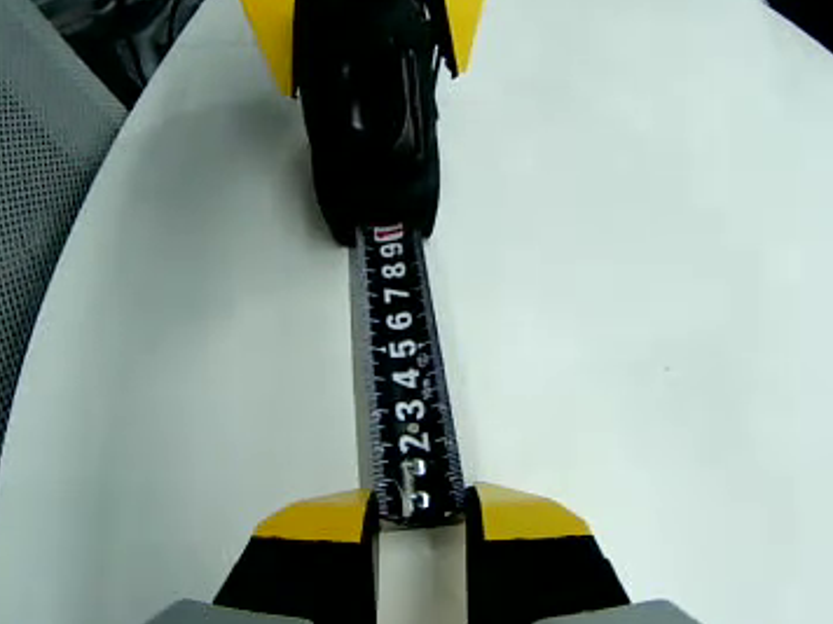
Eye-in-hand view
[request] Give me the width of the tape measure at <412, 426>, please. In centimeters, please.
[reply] The tape measure at <412, 426>: about 2.3 cm.
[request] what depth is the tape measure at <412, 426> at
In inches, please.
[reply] It's 5.2 in away.
